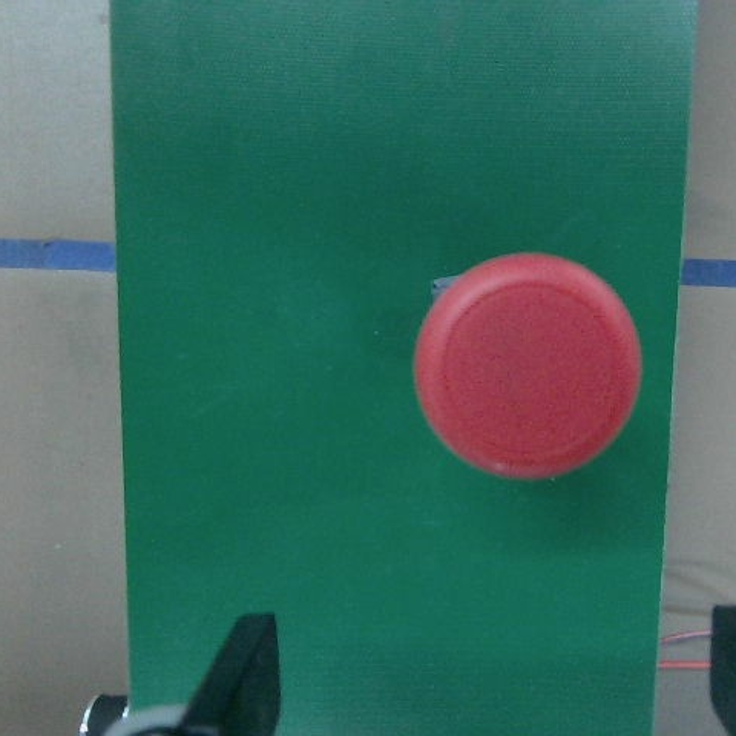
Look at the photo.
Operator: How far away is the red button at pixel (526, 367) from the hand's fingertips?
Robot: About 0.059m from the red button at pixel (526, 367).
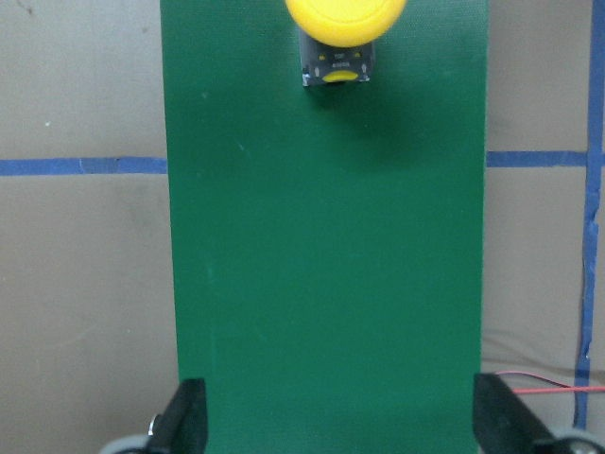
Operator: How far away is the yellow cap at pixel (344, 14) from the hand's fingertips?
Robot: About 0.125m from the yellow cap at pixel (344, 14).
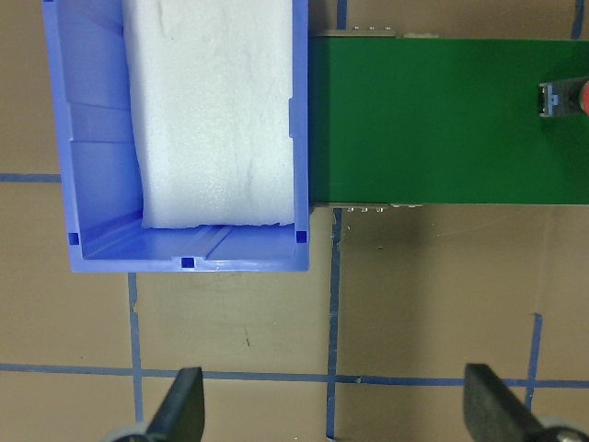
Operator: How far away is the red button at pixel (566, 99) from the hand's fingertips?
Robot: About 0.337m from the red button at pixel (566, 99).
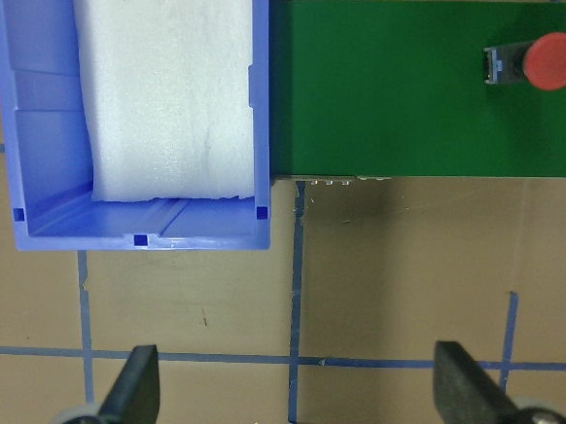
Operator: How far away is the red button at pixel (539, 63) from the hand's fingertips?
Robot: About 0.280m from the red button at pixel (539, 63).
